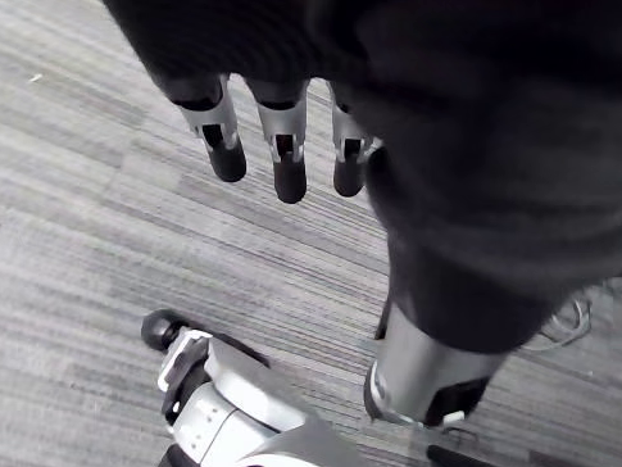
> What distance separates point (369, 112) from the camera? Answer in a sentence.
The distance between the lens and point (369, 112) is 6.7 cm.
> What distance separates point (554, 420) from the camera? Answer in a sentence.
The distance between the lens and point (554, 420) is 66.5 cm.
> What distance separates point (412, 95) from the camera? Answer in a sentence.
The distance between the lens and point (412, 95) is 5.9 cm.
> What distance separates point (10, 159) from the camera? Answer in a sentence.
The distance between the lens and point (10, 159) is 56.6 cm.
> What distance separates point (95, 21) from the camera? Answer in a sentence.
The distance between the lens and point (95, 21) is 64.2 cm.
